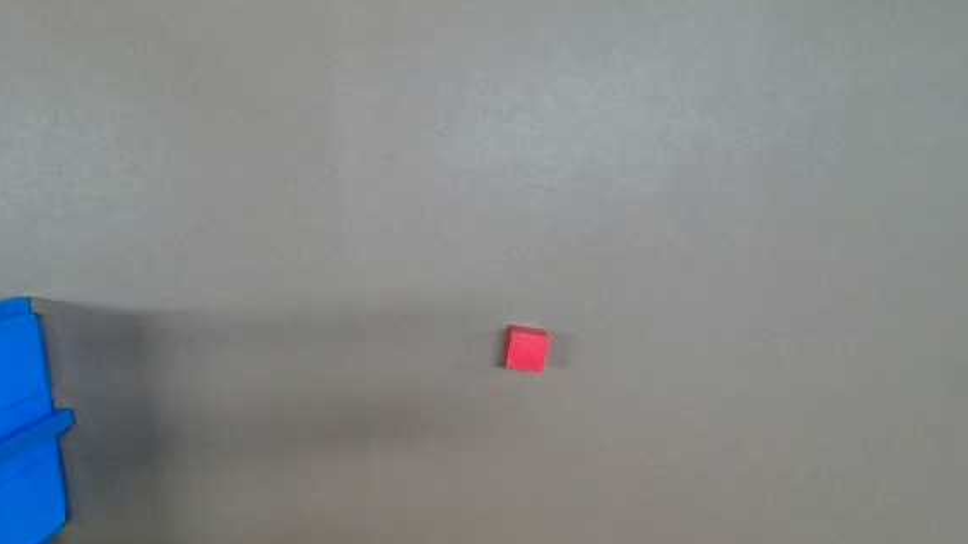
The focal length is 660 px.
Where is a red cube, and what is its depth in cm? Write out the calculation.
Pixel: (527, 342)
Edge pixels: (523, 371), (530, 328)
Size in pixels = √((530 - 523)² + (371 - 328)²) = 44 px
Actual size ≈ 4.0 cm
Depth = focal length × actual size / size in pixels = 660 × 4.0 / 44 = 60.0 cm
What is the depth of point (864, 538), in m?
0.69
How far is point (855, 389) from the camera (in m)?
0.66
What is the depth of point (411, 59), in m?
0.59
